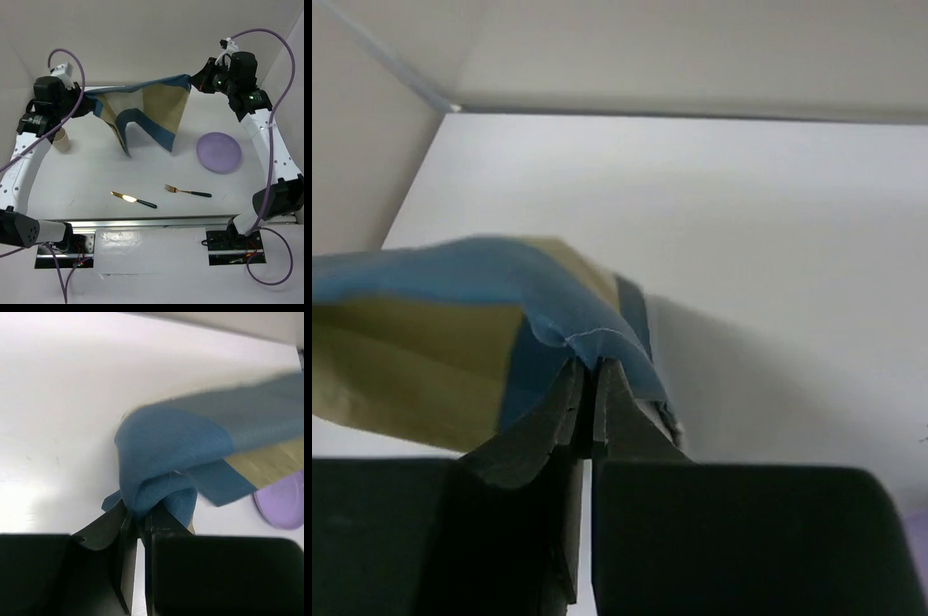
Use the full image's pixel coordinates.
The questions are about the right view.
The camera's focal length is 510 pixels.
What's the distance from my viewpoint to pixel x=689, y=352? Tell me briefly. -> Approximately 52cm.
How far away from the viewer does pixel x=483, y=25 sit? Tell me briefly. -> 61cm.
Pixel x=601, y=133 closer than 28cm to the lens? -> No.
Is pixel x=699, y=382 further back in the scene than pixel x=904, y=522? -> Yes.
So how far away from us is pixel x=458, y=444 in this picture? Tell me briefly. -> About 24cm.
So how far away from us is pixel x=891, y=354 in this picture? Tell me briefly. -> Around 44cm.
